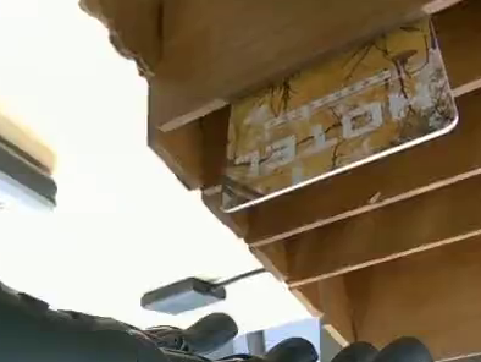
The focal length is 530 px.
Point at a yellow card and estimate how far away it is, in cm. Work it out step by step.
Location: (338, 114)
Edges: (225, 153), (446, 71)
Apparent size = √((446 - 225)² + (153 - 71)²) = 236 px
True size ≈ 5.4 cm
Distance = focal length · true size / apparent size = 530 · 5.4 / 236 = 12.1 cm
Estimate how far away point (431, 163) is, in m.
0.16
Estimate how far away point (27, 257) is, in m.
0.41
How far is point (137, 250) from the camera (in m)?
0.43
